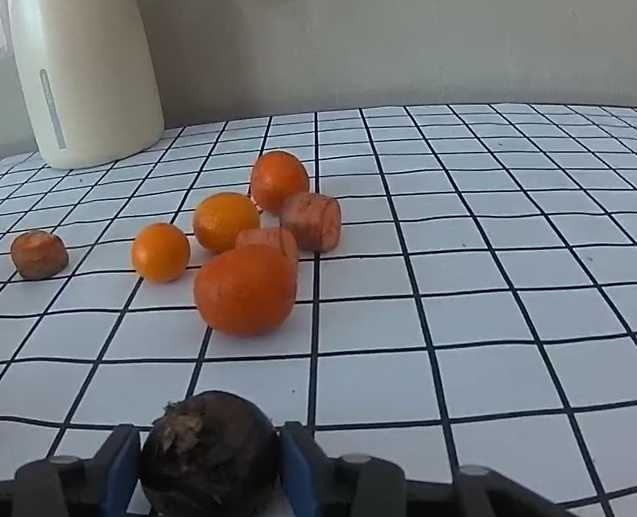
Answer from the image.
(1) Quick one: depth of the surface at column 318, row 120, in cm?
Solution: Around 53.6 centimeters.
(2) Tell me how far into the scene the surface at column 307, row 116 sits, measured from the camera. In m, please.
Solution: 0.557 meters or so.
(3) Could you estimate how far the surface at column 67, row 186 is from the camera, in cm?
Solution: 44.5 centimeters from the camera.
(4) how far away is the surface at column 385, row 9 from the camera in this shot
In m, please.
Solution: The surface at column 385, row 9 sits about 0.546 meters away.
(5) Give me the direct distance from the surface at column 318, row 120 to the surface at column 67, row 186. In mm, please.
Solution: approx 251 millimeters
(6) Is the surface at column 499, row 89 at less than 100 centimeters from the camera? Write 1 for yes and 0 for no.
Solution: 1
